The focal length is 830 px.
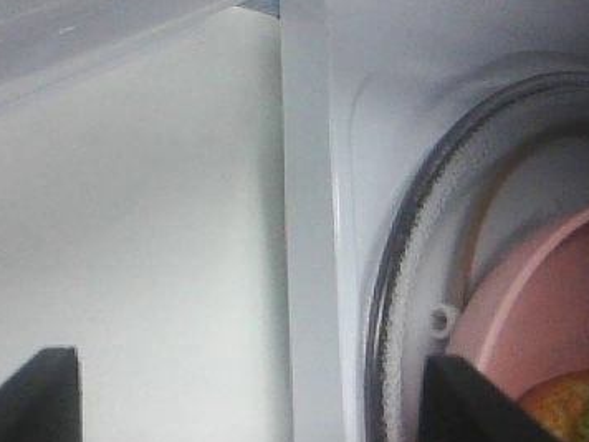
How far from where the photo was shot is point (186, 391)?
0.884ft

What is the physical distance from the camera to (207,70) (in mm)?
296

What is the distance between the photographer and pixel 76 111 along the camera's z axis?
0.267 m

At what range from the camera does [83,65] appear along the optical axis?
0.272m

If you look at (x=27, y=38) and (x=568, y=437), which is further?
(x=27, y=38)

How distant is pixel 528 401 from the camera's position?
0.097 metres

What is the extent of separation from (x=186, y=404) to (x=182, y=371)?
0.035 feet

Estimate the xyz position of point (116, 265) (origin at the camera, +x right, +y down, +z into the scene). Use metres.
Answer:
(-0.057, 0.014, 0.263)

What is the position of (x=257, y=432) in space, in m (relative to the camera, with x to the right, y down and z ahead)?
(-0.013, 0.072, 0.282)

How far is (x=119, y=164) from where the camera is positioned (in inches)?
10.64

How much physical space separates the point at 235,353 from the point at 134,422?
42 mm

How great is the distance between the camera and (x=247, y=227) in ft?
0.964

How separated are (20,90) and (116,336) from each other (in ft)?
0.275

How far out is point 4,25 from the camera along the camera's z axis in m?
0.262

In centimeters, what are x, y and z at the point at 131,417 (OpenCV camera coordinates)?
(-5.1, 6.1, 25.8)

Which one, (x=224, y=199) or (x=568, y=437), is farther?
(x=224, y=199)

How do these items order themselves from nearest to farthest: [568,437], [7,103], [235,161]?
[568,437]
[7,103]
[235,161]

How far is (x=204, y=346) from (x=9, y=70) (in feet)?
0.360

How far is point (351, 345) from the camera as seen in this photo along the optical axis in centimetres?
25.6

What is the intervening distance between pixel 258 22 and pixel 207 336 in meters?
0.121

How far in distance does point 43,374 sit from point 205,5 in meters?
0.217

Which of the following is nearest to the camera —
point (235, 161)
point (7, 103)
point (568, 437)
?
point (568, 437)
